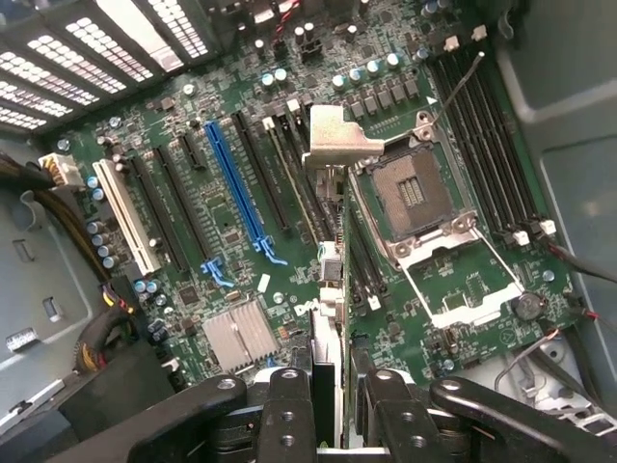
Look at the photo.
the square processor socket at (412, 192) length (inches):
2.7
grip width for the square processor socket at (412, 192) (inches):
1.8
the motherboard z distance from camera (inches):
11.0
